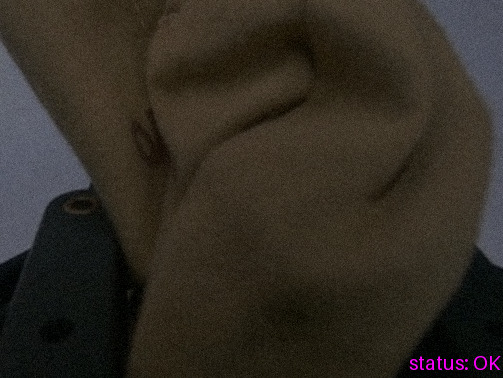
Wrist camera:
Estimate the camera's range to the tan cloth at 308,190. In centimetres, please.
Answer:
5.7 cm
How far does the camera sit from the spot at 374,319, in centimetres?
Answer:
5.7 cm
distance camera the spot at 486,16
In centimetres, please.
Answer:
27.5 cm
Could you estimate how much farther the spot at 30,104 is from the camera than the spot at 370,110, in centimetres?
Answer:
13.7 cm
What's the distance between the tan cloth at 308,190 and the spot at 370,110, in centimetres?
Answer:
1.4 cm
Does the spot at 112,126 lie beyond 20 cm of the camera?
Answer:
no
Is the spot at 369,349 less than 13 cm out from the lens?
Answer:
yes
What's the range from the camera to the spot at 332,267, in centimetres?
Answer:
5.6 cm
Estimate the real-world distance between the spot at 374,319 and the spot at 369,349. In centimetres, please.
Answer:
0.4 cm
